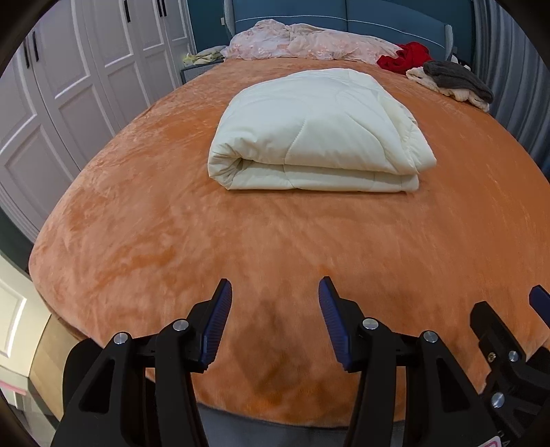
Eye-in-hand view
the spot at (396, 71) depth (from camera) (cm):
81.1
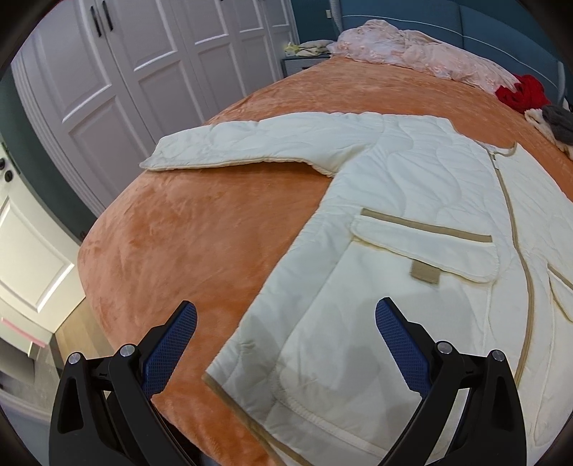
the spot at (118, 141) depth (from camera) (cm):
71.4
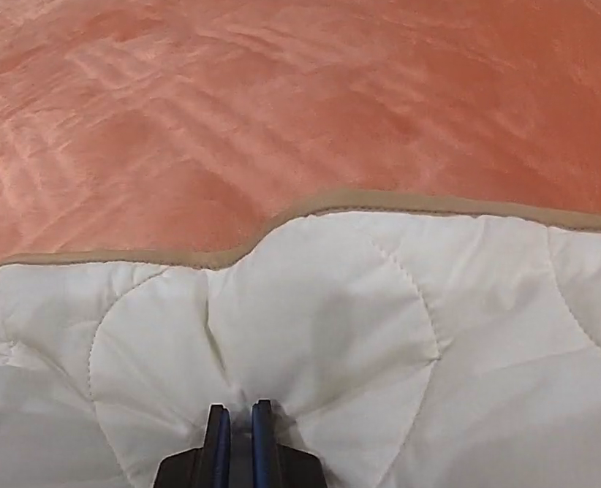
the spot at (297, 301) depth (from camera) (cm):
11.2
